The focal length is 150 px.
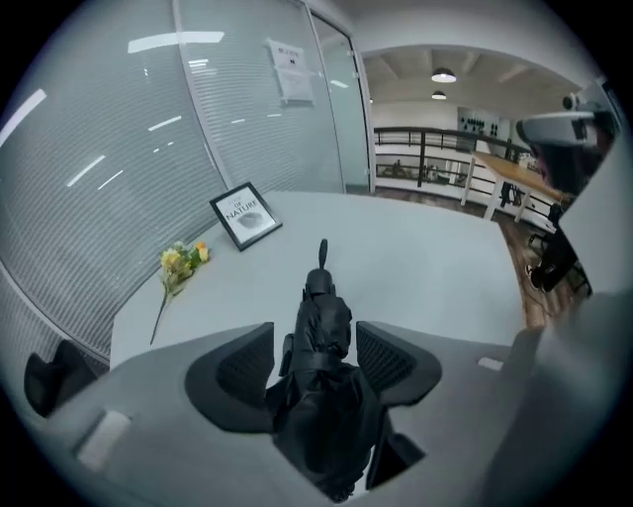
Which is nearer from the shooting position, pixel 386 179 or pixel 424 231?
pixel 424 231

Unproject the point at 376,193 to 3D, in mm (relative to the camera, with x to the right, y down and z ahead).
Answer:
(963, -930, 2191)

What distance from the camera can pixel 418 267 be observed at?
25.4 centimetres

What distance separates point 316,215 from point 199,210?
55.7 centimetres

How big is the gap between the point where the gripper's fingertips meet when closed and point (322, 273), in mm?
123

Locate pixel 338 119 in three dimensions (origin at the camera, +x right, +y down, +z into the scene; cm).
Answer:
(23.4, -134.8, 121.4)

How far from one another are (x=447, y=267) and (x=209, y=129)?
0.97 metres

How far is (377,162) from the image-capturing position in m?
2.23

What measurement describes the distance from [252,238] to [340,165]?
4.411 feet

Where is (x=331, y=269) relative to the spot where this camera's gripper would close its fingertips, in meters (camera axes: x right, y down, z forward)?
(0.025, -0.017, 0.189)

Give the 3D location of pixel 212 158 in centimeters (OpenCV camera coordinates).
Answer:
(-47.9, -43.2, 54.4)

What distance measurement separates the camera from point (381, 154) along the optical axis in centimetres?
209.9

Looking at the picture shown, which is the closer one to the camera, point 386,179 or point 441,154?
point 441,154

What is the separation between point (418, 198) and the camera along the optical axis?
191.2cm

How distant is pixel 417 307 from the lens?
20.2 cm

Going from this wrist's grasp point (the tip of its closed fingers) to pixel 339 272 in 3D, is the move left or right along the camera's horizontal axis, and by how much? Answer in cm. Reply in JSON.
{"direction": "right", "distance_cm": 3.9}

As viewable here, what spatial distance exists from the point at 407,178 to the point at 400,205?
2393mm

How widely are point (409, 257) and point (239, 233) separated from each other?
1.480 feet

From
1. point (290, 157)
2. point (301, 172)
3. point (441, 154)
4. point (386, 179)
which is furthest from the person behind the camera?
point (386, 179)

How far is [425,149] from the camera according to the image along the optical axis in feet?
5.45

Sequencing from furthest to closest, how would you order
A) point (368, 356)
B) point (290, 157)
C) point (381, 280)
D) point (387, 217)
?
point (290, 157)
point (387, 217)
point (381, 280)
point (368, 356)

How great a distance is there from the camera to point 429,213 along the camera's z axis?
367 mm

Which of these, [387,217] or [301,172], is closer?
[387,217]

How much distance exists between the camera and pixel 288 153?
87.1 centimetres

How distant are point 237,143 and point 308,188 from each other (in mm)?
613

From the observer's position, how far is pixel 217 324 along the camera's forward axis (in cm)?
25.1

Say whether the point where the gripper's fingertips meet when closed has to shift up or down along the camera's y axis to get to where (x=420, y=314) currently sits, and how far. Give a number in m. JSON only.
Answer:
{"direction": "down", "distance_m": 0.043}
